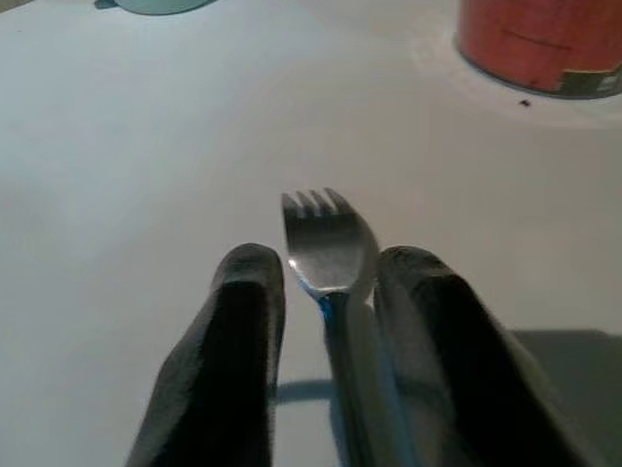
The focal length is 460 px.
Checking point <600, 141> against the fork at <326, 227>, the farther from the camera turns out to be point <600, 141>.
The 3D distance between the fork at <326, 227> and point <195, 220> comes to 5.1 centimeters.
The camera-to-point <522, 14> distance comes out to 19.2 centimeters.
